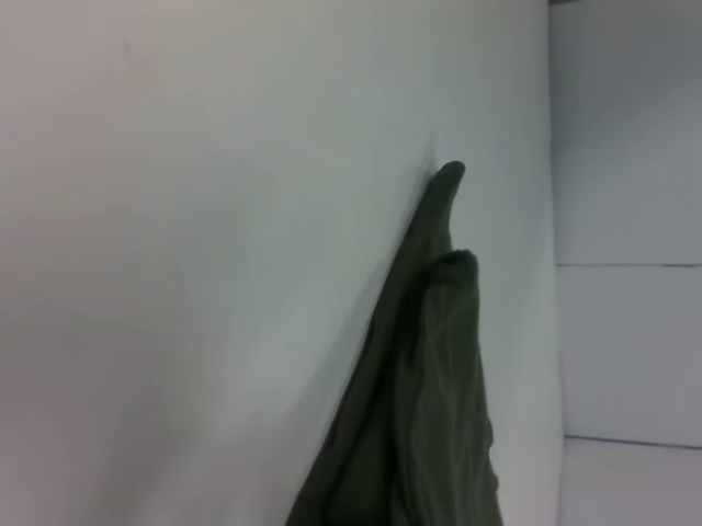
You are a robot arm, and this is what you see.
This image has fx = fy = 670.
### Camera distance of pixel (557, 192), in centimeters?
Somewhere near 95.8 cm.

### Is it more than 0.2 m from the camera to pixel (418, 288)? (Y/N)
Y

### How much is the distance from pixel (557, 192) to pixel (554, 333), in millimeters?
I get 216 mm.

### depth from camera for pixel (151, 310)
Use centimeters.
The depth is 13.5 cm.

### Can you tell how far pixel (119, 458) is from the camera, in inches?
That's 5.0 in.

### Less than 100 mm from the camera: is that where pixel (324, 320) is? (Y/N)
N

